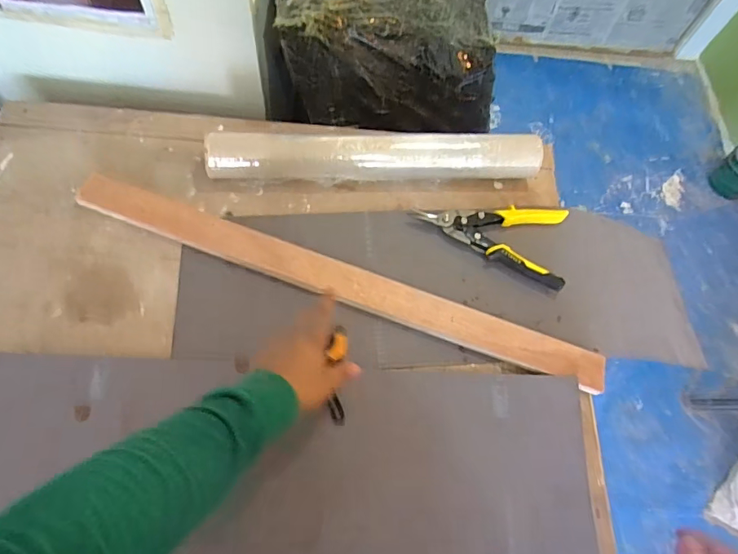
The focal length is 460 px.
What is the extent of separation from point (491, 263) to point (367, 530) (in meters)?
0.401

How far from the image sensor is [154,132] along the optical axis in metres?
0.772

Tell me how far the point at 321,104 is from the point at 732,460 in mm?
1564

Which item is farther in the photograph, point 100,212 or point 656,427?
point 656,427

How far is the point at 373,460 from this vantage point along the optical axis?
59.1cm

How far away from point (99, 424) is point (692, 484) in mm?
1591

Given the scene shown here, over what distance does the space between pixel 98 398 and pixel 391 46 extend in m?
0.697

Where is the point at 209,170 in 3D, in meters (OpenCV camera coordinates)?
(-0.244, -0.163, 0.700)

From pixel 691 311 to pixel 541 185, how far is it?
125.1 cm

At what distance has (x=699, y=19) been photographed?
212.9 centimetres

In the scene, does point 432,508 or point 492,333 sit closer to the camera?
point 432,508

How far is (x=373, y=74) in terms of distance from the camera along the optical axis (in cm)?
79.9

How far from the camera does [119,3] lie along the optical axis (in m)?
0.697

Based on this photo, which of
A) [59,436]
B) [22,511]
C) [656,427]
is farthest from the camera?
[656,427]

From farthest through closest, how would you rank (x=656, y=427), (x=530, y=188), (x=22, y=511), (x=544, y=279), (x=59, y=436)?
1. (x=656, y=427)
2. (x=530, y=188)
3. (x=544, y=279)
4. (x=59, y=436)
5. (x=22, y=511)

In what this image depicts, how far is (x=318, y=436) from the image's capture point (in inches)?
22.71

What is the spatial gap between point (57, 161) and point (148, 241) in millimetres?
224

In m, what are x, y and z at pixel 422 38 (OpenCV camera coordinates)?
(0.092, -0.413, 0.818)

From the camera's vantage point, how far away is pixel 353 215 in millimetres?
734

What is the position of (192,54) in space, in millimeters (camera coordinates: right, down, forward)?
(-300, -376, 777)

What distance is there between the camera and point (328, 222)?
0.727m

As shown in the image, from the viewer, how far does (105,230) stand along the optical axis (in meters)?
0.679

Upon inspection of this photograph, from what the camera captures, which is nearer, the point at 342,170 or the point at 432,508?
the point at 432,508
